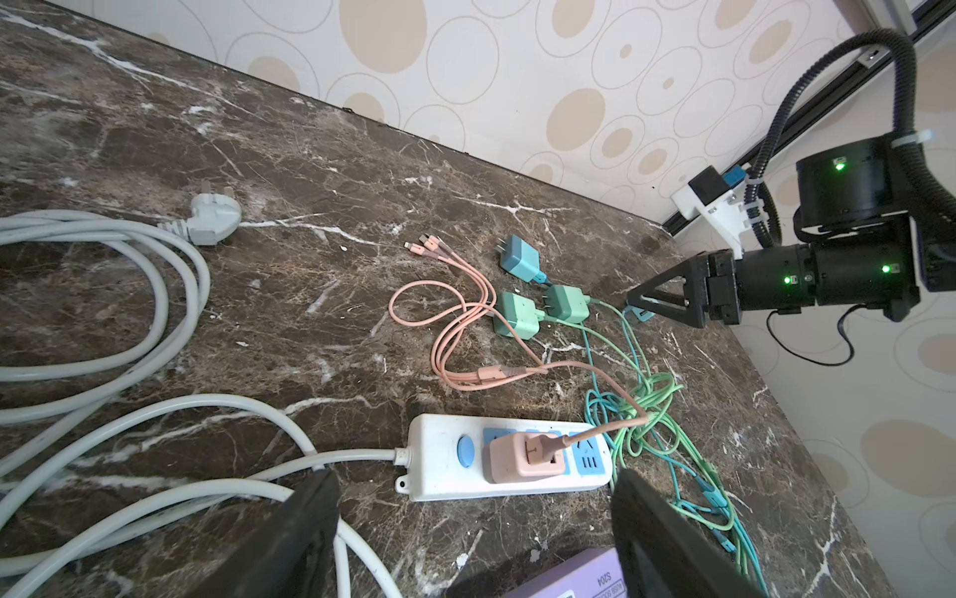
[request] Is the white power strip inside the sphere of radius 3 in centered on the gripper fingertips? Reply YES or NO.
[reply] NO
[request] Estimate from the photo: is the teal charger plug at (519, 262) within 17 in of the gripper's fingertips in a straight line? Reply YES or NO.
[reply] YES
